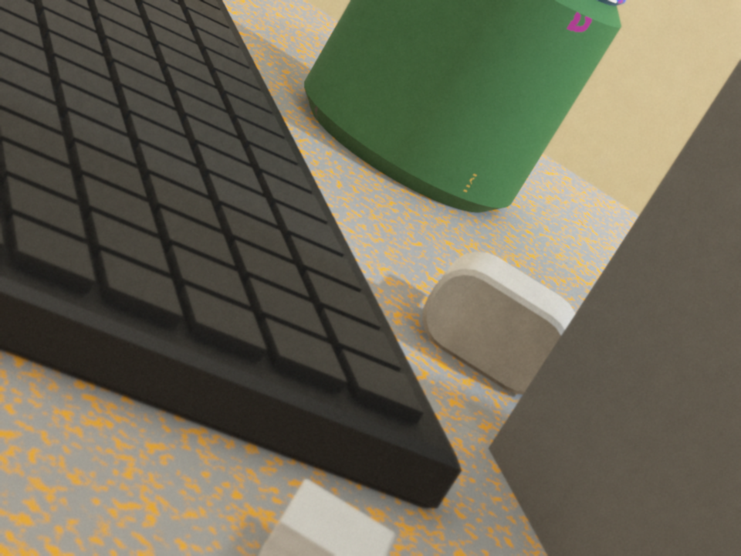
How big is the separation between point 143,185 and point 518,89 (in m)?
0.209

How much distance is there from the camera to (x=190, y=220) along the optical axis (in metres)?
0.406

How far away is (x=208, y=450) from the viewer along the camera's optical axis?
0.346 metres

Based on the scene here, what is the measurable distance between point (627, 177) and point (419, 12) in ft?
10.465

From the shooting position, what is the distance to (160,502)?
1.044 feet

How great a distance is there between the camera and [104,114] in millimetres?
437

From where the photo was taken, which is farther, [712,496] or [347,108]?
[347,108]

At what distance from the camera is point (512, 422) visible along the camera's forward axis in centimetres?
42.2

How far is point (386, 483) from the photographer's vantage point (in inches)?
14.52

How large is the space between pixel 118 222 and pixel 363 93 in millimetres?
223

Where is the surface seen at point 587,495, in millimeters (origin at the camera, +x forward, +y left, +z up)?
(384, -46, -46)

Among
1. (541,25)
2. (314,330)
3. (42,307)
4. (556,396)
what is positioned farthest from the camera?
(541,25)

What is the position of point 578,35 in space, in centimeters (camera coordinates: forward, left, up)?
(58.5, -6.8, 7.9)

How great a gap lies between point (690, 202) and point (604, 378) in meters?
0.043

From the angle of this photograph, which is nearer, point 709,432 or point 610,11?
point 709,432

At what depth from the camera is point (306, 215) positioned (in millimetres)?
455

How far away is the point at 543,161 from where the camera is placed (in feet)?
2.478

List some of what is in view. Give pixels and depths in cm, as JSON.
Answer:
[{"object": "charger", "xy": [495, 319], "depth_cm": 46.6}]
